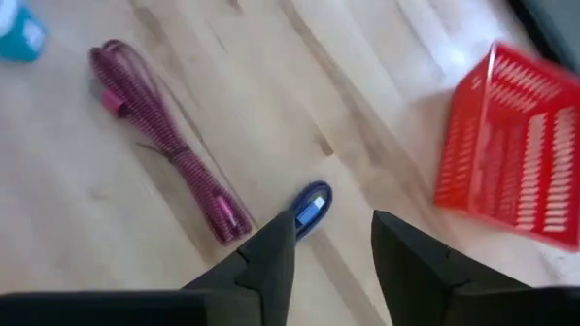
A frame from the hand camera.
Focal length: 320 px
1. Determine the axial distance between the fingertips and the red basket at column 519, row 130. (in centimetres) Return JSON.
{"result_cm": 22.1}
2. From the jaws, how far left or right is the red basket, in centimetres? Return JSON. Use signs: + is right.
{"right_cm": 20.4}
